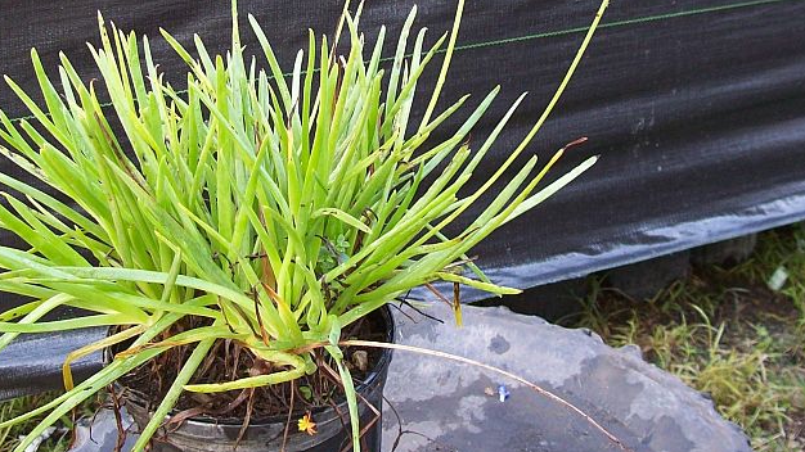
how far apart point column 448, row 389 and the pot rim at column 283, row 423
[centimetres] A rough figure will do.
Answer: Approximately 35 cm.
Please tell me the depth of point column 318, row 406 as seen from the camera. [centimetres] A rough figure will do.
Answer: Roughly 96 cm from the viewpoint.
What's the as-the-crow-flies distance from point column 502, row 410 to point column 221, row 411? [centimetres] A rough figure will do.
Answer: Somewhere around 37 cm.
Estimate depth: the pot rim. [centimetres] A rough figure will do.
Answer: The camera is 95 cm from the pot rim.
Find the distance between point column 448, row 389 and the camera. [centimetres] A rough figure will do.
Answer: Roughly 128 cm.
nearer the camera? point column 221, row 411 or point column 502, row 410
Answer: Point column 221, row 411, I think.
